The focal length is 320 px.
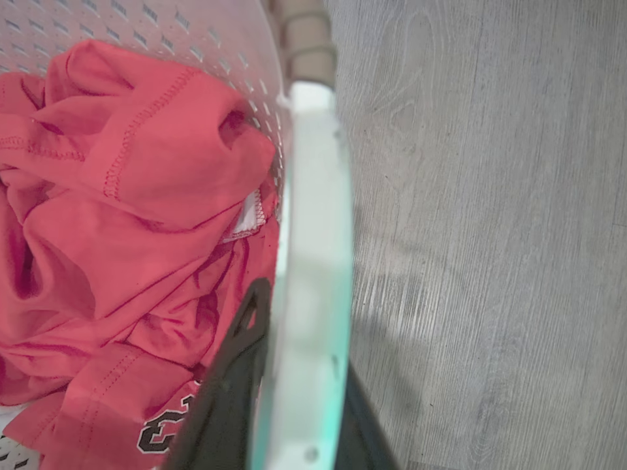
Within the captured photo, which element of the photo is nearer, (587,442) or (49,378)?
(49,378)

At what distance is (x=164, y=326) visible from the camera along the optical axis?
0.506 ft

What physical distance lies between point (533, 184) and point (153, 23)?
42.6 cm

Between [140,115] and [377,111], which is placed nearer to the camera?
[140,115]

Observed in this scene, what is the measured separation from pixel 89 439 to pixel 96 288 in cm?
7.0

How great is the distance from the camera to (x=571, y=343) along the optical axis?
0.393m

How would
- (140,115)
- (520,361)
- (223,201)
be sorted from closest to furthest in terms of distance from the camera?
(140,115)
(223,201)
(520,361)

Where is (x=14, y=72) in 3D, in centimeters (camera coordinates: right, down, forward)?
(-15.3, -8.4, 14.3)

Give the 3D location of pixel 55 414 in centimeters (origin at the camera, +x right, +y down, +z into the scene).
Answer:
(-12.5, 8.8, 13.9)

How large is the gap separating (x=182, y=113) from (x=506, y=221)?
0.392 meters

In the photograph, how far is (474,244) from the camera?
392 mm

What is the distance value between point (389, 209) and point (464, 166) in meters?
0.101

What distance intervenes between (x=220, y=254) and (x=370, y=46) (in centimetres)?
35.8

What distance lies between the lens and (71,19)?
122 millimetres

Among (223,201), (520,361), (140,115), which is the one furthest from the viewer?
(520,361)

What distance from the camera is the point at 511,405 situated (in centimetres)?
38.6

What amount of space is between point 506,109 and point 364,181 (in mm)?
191

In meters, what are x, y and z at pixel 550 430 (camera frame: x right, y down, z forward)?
(0.274, 0.226, 0.388)

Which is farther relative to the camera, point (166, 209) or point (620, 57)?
point (620, 57)

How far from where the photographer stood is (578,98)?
405 mm

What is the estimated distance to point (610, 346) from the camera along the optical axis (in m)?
0.395

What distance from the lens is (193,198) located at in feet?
0.411

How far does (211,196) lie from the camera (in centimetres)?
12.8
